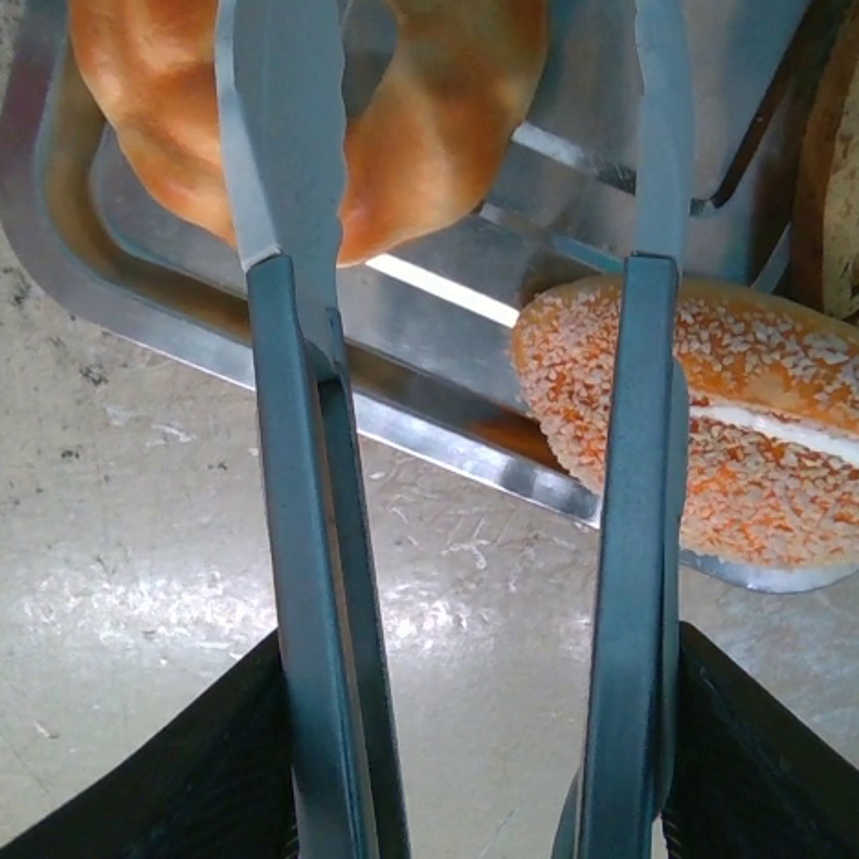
The gripper backs away from the tray near (105, 235) by moving to the right.
Direction to move the gripper sideways, toward the sesame bun near (746, 439): right.
In this shot, the vertical image direction of the tray near (105, 235) with respect to the sesame bun near (746, 439) is up.
